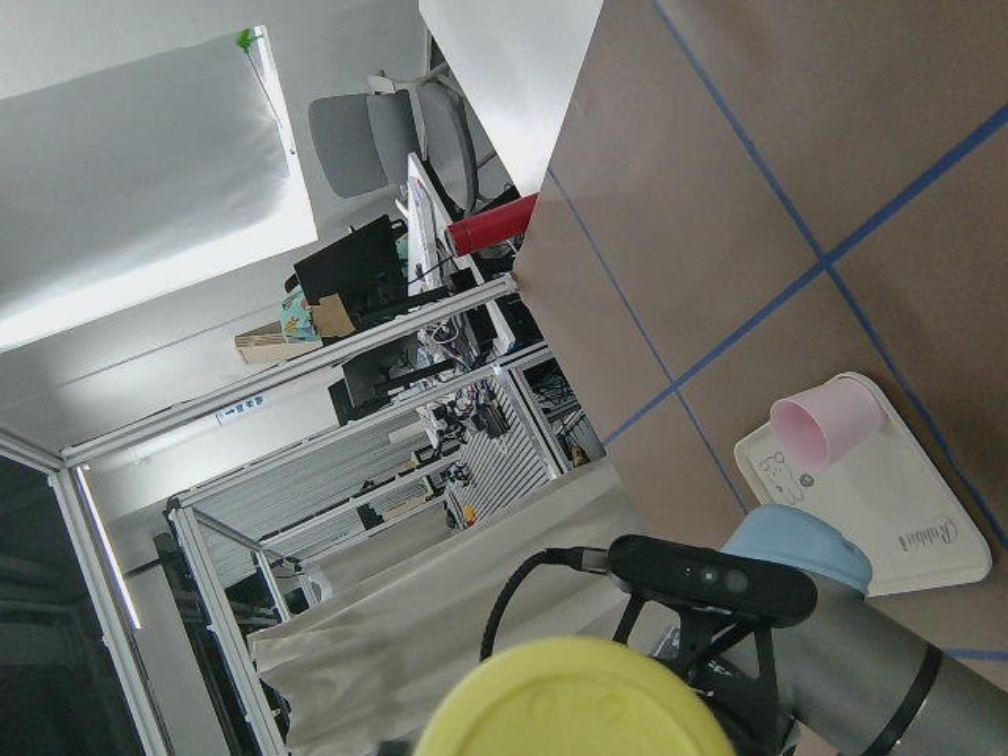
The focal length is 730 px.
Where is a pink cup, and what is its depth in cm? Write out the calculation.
Location: (824, 421)
Endpoints: (781, 444), (875, 397)
Size in the image = √((875 - 781)² + (444 - 397)²) = 105 px
Physical size ≈ 9.8 cm
Distance = focal length × physical size / size in the image = 730 × 9.8 / 105 = 68.1 cm
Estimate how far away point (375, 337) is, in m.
1.432
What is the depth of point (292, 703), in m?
1.738
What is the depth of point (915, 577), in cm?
75.3
